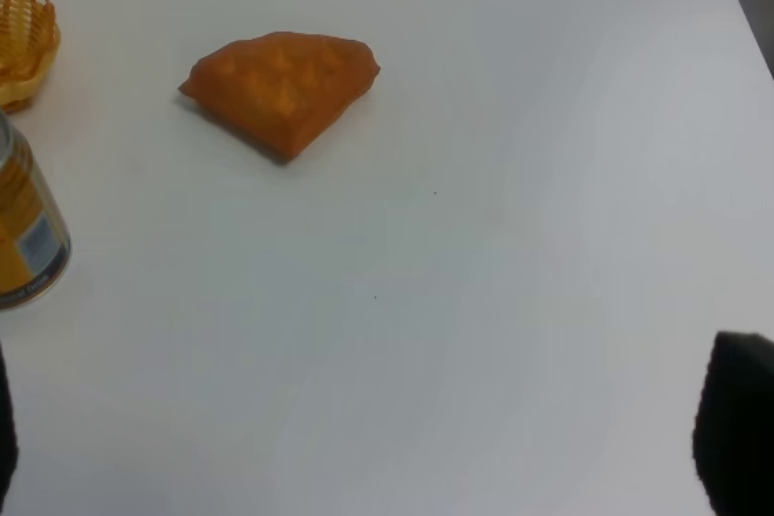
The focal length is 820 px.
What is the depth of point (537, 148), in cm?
48.7
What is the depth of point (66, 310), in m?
0.416
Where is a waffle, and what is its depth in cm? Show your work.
Position in the image: (284, 88)
Edge pixels: (227, 129), (325, 36)
Size in the image = √((325 − 227)² + (129 − 36)²) = 135 px
Physical size ≈ 8.0 cm
Distance from the camera = focal length × physical size / size in the image = 820 × 8.0 / 135 = 48.6 cm
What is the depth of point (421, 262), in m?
0.438
